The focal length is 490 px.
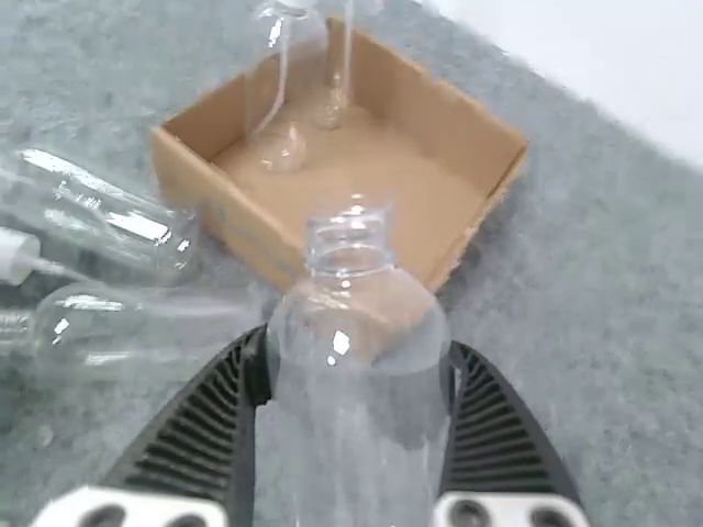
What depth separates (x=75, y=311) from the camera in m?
0.25

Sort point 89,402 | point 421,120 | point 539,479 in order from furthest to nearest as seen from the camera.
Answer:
point 421,120
point 89,402
point 539,479

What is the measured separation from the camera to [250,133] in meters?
0.32

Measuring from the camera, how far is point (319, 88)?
0.34 metres

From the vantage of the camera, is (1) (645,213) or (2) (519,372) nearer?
(2) (519,372)

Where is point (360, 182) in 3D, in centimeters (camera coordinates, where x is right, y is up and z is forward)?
(-0.1, 5.7, 34.5)

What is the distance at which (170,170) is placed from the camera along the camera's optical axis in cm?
26.6

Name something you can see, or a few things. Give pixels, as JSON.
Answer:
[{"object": "held bottle", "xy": [354, 328]}]

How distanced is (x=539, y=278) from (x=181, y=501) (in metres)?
0.30

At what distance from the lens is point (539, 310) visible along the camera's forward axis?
1.062 ft

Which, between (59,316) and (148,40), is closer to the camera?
(59,316)

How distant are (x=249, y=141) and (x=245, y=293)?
0.11 meters

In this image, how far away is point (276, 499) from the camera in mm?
233

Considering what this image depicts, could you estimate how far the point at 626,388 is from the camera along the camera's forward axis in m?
0.31

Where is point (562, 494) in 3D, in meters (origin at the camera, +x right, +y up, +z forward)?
(0.032, -0.037, 0.079)

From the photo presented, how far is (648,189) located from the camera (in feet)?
1.36

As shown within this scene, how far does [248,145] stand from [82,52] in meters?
0.15

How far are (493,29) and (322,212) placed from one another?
0.788 ft
